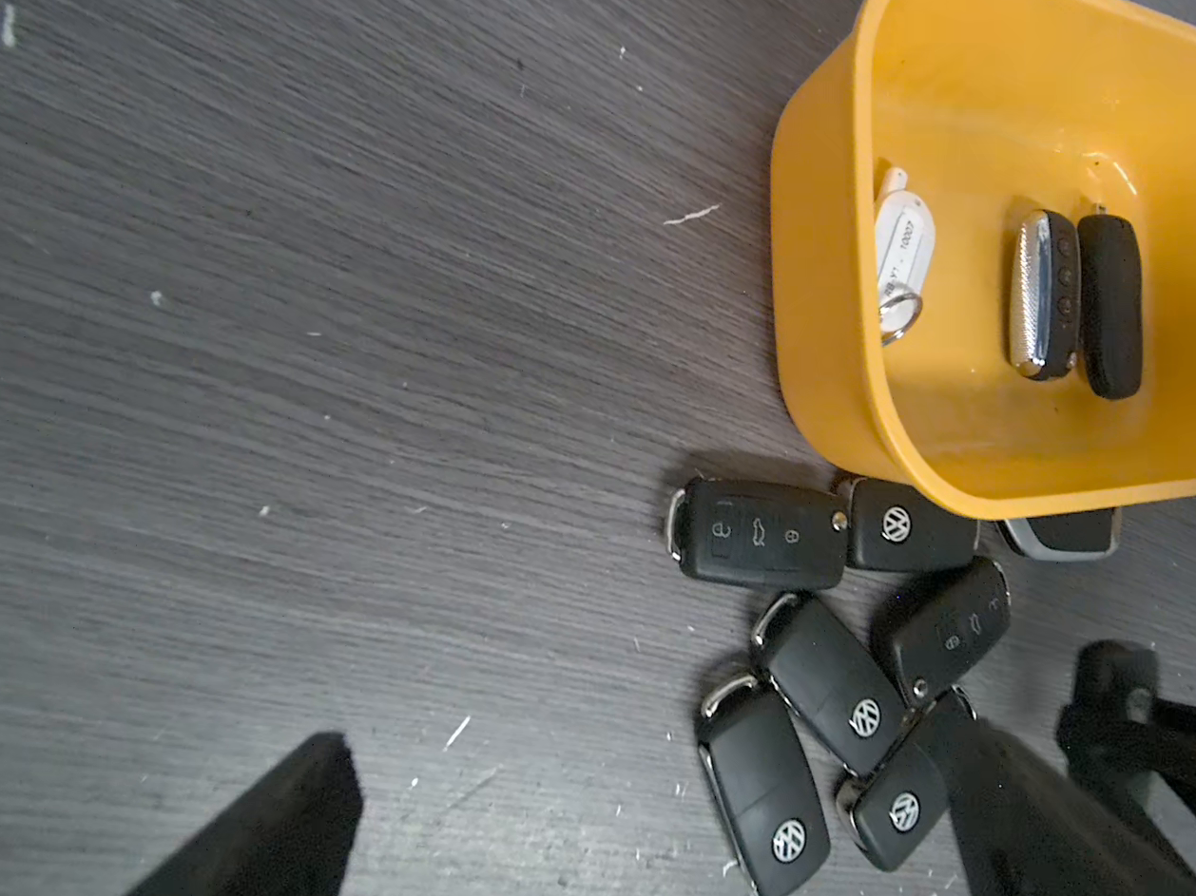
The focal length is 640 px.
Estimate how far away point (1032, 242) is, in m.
0.267
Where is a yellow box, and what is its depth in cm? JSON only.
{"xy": [1001, 80], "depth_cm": 26.5}
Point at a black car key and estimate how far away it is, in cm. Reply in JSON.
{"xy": [760, 776], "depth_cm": 21.2}
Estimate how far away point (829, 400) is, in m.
0.199
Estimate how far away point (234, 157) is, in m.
0.175
